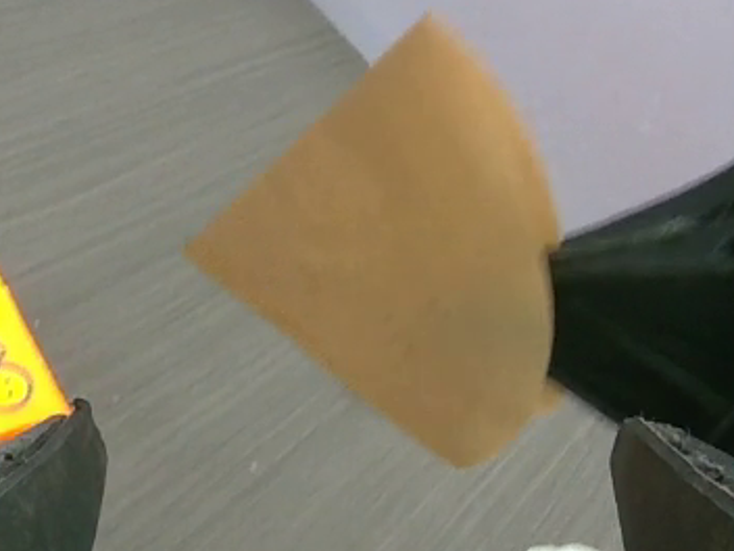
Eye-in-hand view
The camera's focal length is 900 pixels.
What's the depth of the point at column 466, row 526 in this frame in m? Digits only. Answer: 0.594
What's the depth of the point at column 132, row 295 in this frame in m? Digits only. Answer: 0.573
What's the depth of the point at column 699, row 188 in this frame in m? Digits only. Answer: 0.230
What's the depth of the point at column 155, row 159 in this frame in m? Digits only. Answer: 0.651
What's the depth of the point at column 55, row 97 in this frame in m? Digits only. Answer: 0.637
